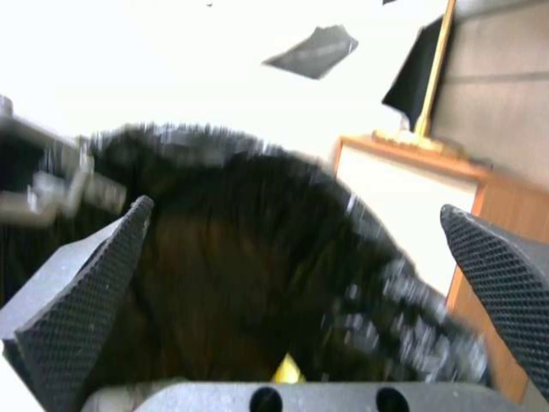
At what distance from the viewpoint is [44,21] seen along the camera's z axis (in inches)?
19.94

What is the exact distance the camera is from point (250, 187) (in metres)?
0.209

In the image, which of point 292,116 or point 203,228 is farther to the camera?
point 292,116

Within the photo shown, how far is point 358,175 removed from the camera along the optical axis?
2.188 ft

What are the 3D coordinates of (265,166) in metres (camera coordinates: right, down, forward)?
(-0.007, -0.022, 0.202)

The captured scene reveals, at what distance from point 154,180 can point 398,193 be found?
1.602 ft

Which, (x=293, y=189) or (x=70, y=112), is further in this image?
(x=70, y=112)

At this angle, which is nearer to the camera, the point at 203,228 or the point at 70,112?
the point at 203,228

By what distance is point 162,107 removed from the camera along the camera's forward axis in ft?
1.990

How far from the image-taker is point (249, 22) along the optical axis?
635mm

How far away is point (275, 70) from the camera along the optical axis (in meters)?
0.703

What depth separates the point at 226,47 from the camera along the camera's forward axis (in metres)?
0.621

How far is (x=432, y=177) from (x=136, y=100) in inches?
23.24

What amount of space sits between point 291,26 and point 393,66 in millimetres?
353

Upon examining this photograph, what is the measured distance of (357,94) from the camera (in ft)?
2.521

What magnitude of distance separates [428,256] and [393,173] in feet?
0.482

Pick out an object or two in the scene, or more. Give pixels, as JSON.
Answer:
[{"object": "dark liner", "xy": [240, 258]}]

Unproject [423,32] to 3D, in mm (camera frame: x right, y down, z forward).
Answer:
(460, -404, 854)
